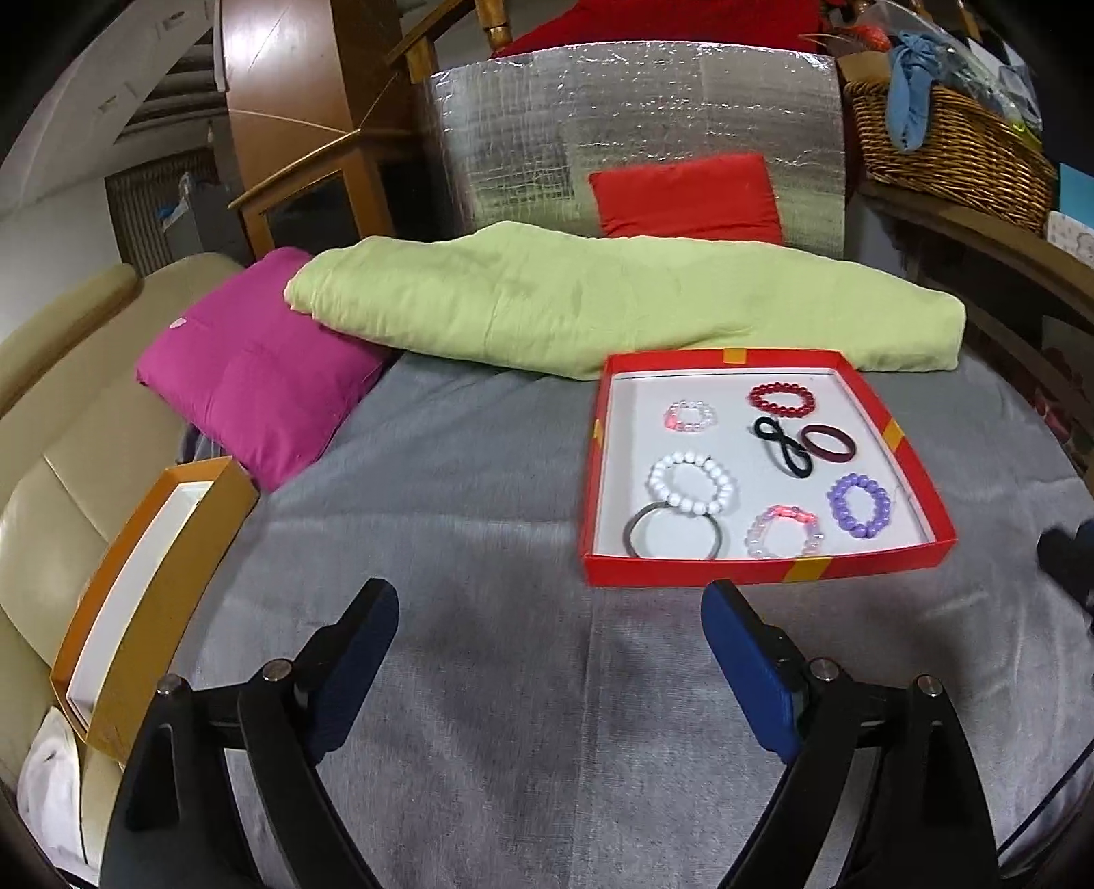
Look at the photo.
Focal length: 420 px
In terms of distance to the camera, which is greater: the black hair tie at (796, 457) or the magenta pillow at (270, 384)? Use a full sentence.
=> Between the black hair tie at (796, 457) and the magenta pillow at (270, 384), the one lying at greater depth is the magenta pillow.
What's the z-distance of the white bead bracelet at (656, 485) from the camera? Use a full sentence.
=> The depth of the white bead bracelet at (656, 485) is 29.2 cm.
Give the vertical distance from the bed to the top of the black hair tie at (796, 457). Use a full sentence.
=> Measured up from the bed, the highest point of the black hair tie at (796, 457) is at 2.2 cm.
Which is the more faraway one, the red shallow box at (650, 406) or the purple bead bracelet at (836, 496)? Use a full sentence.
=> Comparing the purple bead bracelet at (836, 496) and the red shallow box at (650, 406), the more distant object is the red shallow box.
